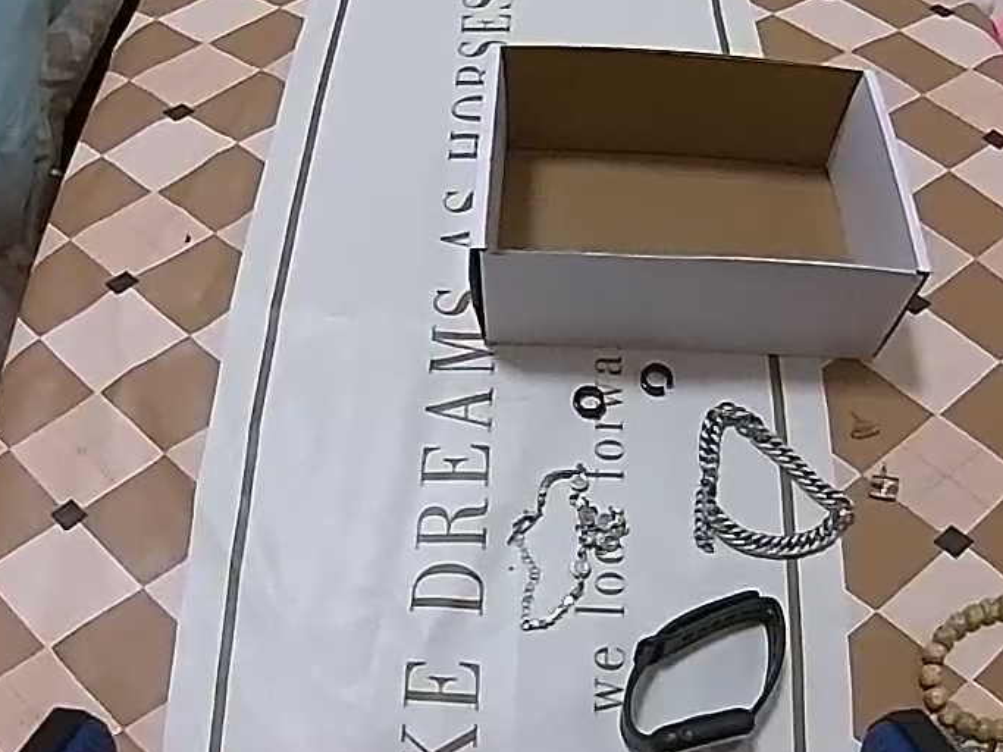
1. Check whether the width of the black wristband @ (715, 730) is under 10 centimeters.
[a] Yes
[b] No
a
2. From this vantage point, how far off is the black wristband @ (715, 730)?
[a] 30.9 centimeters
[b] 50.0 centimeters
a
